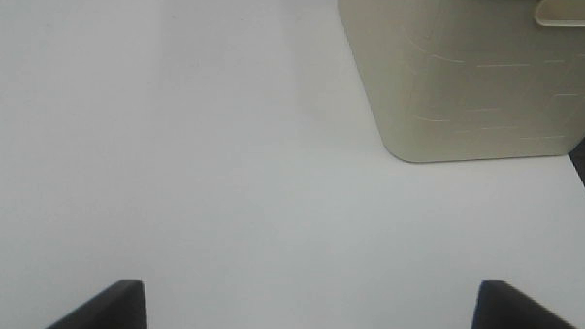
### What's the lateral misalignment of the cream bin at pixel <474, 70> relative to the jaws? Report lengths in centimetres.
right 13.6cm

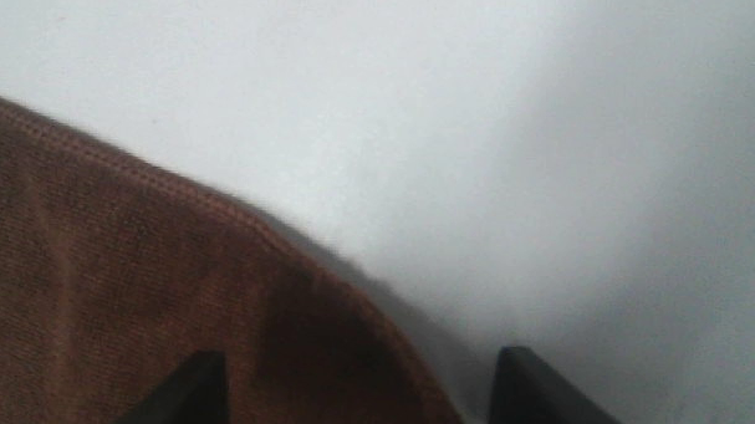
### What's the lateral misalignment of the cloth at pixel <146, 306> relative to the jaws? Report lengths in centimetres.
left 5.0cm

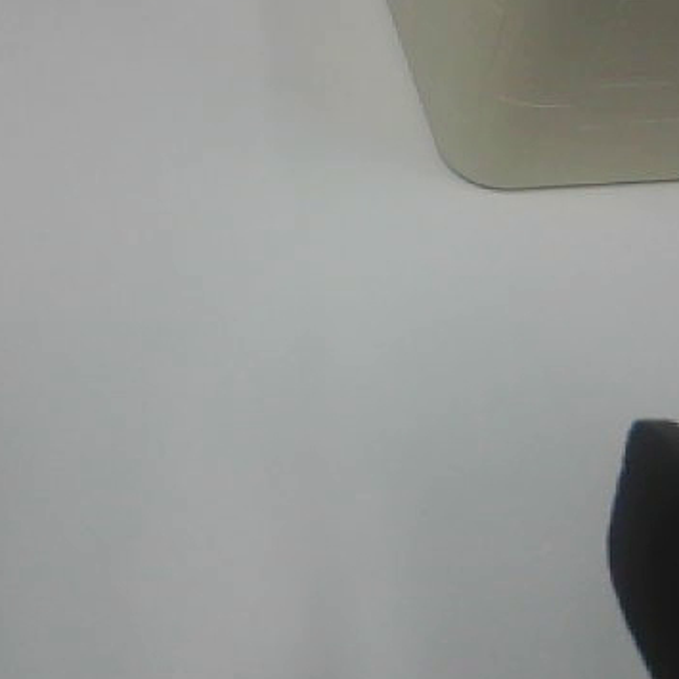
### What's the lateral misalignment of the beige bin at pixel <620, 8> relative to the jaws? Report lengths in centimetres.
right 13.7cm

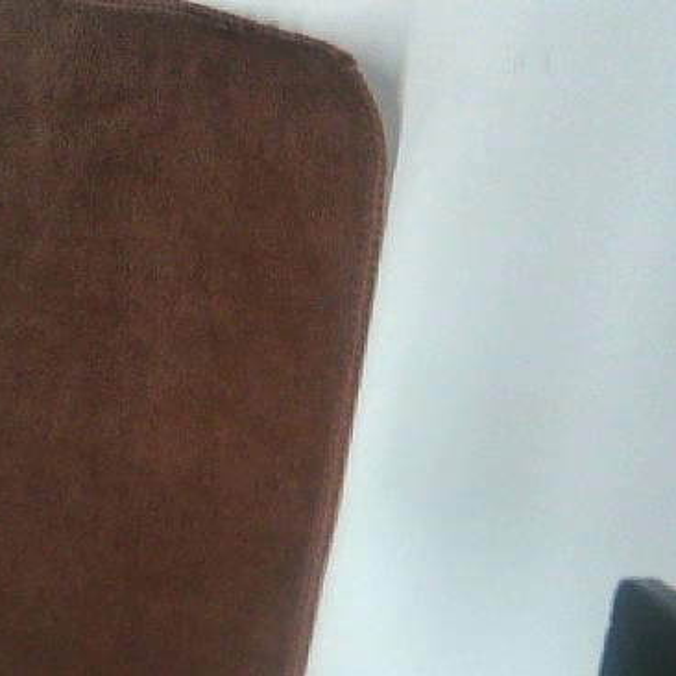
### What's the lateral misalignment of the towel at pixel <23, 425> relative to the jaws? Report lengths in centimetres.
left 7.2cm

